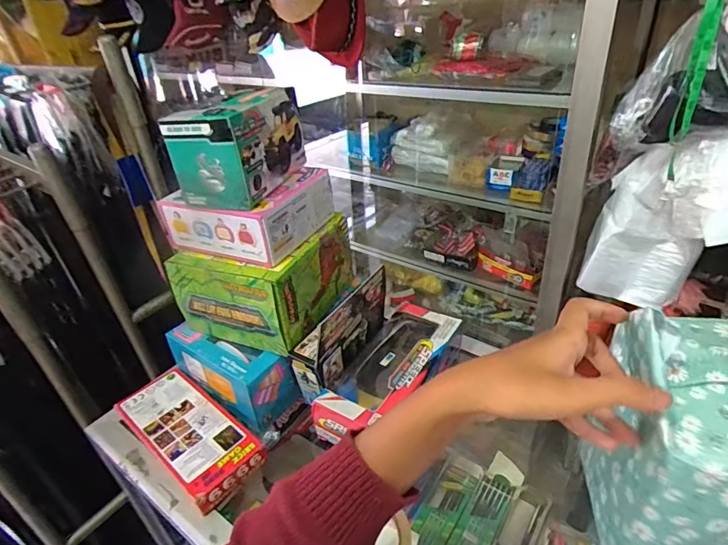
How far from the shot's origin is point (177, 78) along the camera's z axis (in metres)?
1.990

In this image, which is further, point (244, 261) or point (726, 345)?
point (244, 261)

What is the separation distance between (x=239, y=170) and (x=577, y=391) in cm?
32.6

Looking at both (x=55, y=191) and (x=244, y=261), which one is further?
(x=55, y=191)

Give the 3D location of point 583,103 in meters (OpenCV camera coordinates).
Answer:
(0.362, -0.280, 0.737)

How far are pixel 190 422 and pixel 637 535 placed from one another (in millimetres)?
418

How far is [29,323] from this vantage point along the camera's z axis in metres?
0.564

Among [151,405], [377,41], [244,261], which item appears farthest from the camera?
[377,41]

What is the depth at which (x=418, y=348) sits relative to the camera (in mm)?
516

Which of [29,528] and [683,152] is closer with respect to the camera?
[29,528]

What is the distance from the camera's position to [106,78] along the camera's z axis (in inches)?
22.15

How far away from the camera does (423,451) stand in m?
0.293

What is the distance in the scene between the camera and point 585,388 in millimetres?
258

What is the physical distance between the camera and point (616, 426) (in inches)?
12.02

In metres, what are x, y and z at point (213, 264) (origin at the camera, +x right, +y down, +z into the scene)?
(-0.158, -0.008, 0.469)

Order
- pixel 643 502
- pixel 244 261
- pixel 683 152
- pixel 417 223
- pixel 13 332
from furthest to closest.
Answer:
pixel 417 223 → pixel 683 152 → pixel 13 332 → pixel 244 261 → pixel 643 502

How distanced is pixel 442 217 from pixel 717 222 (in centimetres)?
67.9

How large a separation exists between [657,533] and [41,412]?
802mm

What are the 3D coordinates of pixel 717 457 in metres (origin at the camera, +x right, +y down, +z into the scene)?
(0.201, 0.105, 0.253)

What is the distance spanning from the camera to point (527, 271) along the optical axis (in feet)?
3.445

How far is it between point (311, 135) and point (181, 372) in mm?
940

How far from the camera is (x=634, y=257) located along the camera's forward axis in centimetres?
83.4

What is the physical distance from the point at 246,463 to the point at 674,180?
2.399 ft
